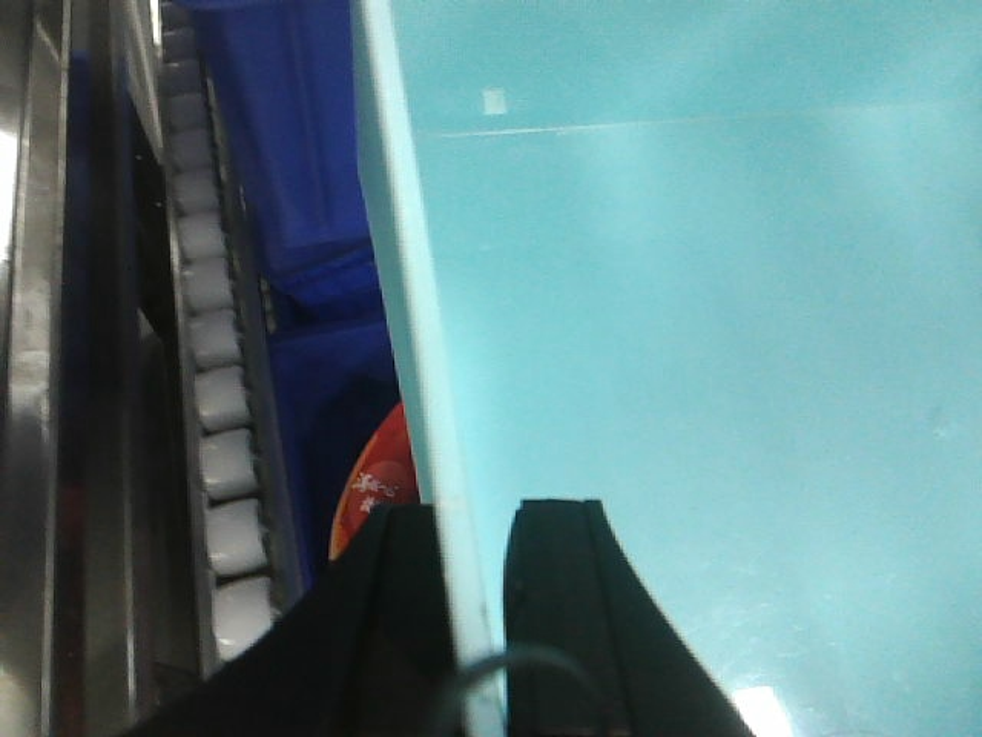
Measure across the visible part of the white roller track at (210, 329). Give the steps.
Physical span ≈ 2.7 cm
Endpoints: (189, 332), (239, 327)
Apparent span = √((239 - 189)² + (332 - 327)²) = 50 px
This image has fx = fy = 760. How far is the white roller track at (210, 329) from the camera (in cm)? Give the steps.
Depth = focal length × physical span / apparent span = 760 × 2.7 / 50 = 41.0 cm
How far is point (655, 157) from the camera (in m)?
0.247
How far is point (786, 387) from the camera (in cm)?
22.5
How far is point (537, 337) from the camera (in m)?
0.221
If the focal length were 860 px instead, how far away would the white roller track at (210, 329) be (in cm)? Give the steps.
Depth = focal length × physical span / apparent span = 860 × 2.7 / 50 = 46.4 cm
